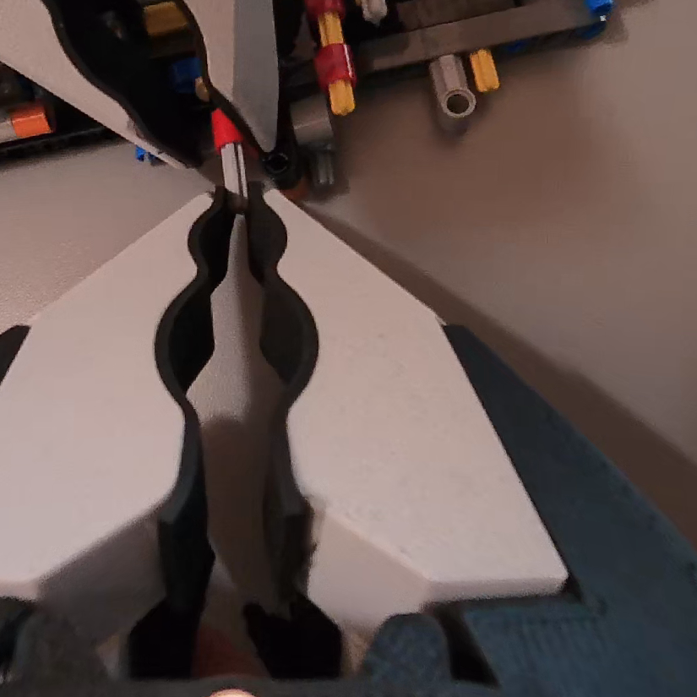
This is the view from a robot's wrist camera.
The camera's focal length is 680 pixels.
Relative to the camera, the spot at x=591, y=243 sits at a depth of 6.1 in.
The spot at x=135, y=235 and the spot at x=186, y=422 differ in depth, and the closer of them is the spot at x=186, y=422.
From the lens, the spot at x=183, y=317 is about 3.8 in away.
